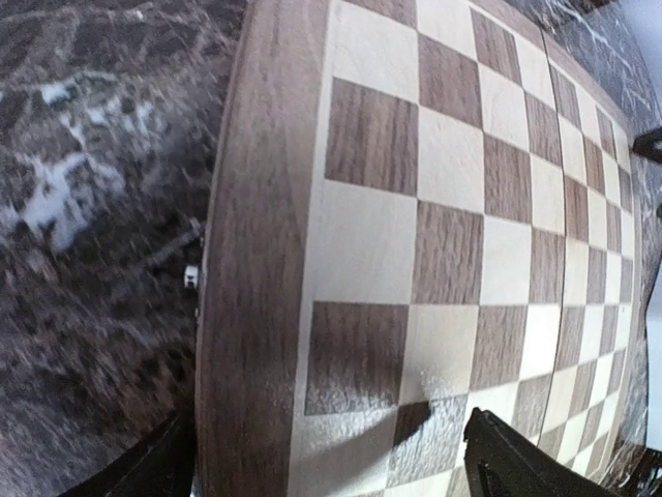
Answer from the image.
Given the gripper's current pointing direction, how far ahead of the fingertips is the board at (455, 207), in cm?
4.2 centimeters
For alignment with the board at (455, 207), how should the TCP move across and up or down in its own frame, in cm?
4.0 centimeters right / 5.5 centimeters up
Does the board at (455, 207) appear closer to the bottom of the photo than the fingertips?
no
